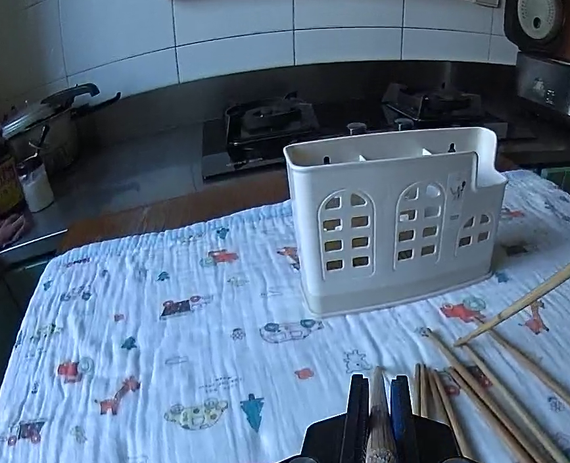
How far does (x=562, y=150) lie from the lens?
0.76 meters

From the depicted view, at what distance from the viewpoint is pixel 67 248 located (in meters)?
0.55

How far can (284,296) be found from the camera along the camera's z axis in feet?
1.28

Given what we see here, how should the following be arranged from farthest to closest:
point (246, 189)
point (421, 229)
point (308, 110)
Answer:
point (308, 110)
point (246, 189)
point (421, 229)

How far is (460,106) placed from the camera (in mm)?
928

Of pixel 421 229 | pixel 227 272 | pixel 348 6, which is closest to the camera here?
pixel 421 229

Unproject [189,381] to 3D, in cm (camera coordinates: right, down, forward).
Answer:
(-8.3, 11.8, 31.1)

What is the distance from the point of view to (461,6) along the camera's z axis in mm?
1065

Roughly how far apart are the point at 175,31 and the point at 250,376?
997 millimetres

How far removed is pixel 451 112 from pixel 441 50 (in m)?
0.36

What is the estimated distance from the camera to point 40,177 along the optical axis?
0.73 metres

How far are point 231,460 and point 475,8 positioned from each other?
136.2cm

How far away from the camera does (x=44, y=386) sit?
0.33 metres

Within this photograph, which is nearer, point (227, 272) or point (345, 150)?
point (345, 150)

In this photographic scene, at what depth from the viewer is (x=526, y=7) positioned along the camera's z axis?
918 mm

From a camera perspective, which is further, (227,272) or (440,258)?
(227,272)

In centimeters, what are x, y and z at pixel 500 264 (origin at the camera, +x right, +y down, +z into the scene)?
(22.8, 3.2, 38.8)

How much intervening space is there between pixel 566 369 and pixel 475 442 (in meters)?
0.11

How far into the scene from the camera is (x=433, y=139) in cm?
35.3

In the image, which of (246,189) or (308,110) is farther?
(308,110)

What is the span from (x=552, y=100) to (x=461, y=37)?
0.40 m

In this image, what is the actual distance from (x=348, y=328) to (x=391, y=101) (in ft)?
2.76

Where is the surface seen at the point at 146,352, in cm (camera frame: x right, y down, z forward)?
(-13.1, 10.5, 34.8)
